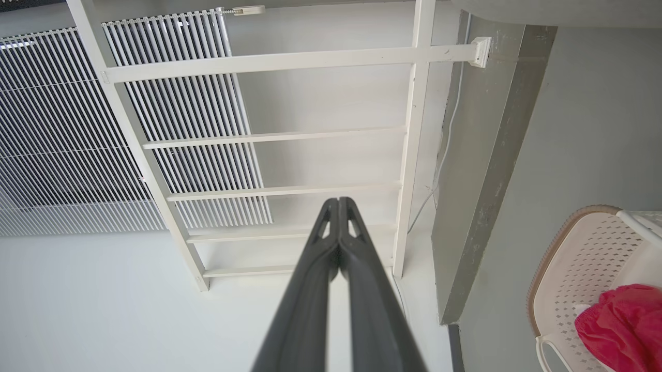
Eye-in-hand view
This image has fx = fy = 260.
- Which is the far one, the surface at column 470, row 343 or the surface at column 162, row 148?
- The surface at column 470, row 343, I'd say.
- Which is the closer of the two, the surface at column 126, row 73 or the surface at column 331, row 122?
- I'd say the surface at column 126, row 73.
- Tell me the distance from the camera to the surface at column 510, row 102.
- 58.5 cm from the camera.
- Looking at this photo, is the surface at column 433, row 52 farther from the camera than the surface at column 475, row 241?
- no
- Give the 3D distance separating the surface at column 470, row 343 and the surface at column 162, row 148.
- Around 132.3 cm, point to point.
